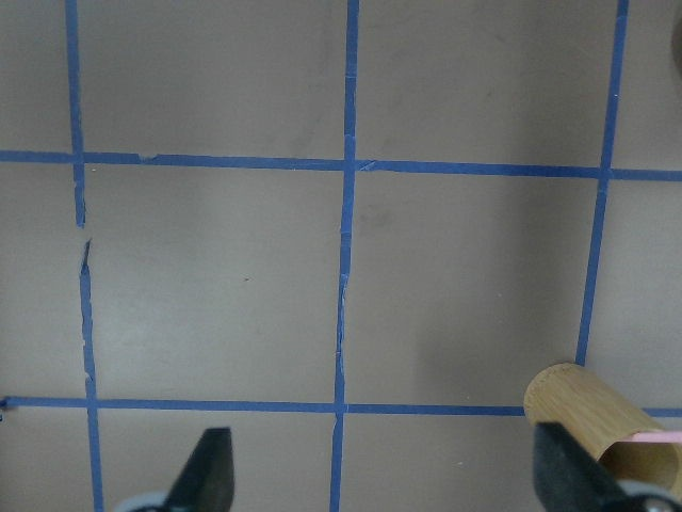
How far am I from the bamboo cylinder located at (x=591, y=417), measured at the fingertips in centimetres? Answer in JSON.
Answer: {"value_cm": 31.6}
